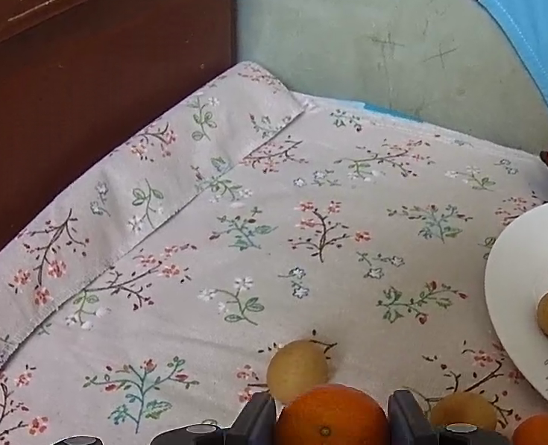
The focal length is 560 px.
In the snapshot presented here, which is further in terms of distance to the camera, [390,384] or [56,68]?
[56,68]

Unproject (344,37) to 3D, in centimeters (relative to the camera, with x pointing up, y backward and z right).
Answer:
(16.7, -47.9, 6.0)

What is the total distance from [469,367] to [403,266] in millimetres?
84

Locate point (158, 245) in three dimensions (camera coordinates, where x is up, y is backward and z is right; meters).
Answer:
(-0.014, -0.349, -0.073)

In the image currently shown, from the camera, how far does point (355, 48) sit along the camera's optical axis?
481mm

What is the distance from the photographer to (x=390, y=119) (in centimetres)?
47.6

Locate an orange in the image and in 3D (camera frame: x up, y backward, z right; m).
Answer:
[332, 438], at (-0.053, -0.128, 0.014)

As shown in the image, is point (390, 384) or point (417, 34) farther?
point (417, 34)

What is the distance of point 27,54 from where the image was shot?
28.7cm

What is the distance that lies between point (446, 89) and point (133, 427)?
37.3 cm

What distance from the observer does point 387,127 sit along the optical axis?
0.469m

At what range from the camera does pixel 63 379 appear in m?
0.266

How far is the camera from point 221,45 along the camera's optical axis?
488 millimetres

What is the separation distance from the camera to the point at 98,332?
0.955 ft

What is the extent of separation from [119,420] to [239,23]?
396 millimetres

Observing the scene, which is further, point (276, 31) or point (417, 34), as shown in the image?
point (276, 31)

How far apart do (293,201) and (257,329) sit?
11.8 centimetres

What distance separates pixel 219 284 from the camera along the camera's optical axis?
12.42 inches
